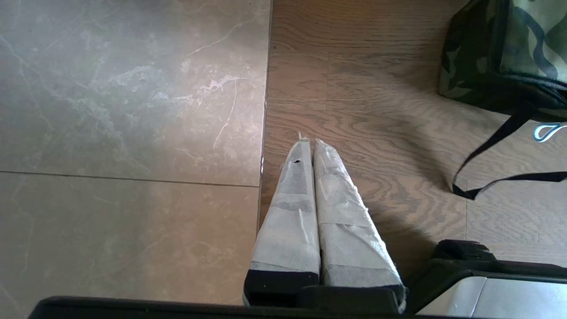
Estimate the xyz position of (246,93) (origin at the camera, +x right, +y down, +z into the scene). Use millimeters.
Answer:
(-84, -149, 608)

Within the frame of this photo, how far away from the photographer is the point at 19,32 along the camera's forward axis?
612mm

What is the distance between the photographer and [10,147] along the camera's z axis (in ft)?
1.98

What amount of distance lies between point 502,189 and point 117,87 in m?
0.85

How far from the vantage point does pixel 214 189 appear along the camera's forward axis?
0.59m

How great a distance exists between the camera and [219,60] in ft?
2.01

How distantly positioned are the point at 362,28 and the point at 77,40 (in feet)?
2.04

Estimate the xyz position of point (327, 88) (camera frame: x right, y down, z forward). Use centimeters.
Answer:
(8.7, -16.0, 61.2)

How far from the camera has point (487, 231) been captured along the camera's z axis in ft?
1.96

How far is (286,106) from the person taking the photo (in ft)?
2.00

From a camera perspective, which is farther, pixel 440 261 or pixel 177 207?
pixel 177 207

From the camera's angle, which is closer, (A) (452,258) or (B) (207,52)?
(A) (452,258)

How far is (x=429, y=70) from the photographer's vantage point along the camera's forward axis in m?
0.62

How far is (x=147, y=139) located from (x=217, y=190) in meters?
0.18

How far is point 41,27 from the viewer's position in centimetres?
61.2

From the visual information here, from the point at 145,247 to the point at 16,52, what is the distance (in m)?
0.51

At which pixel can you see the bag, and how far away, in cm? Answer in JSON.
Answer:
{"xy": [500, 57], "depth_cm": 44.7}

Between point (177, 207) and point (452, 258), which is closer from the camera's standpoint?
point (452, 258)
